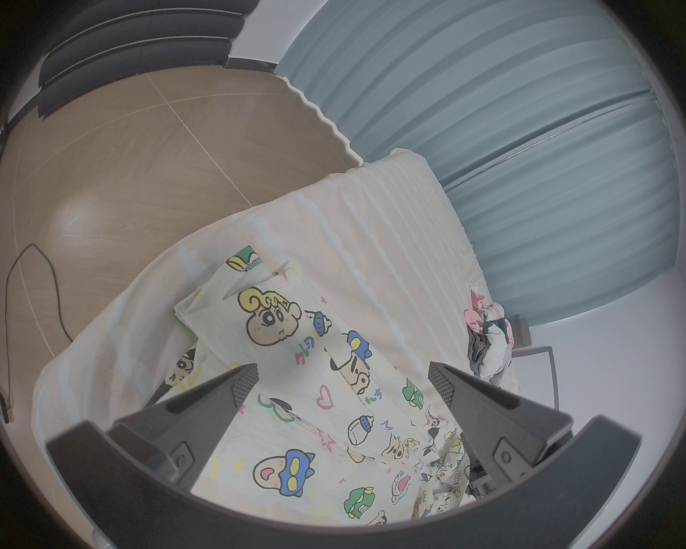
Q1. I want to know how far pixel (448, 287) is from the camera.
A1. Approx. 468 mm

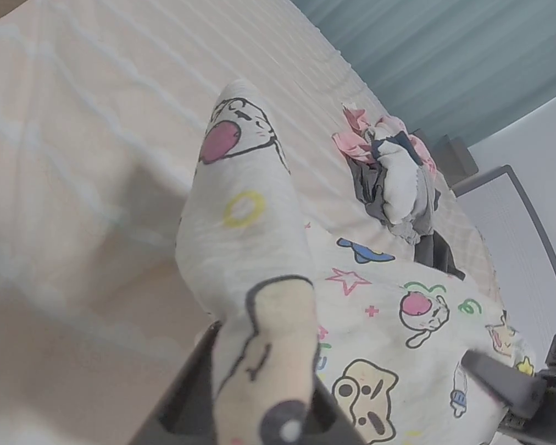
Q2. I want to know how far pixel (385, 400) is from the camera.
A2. Approx. 141 mm

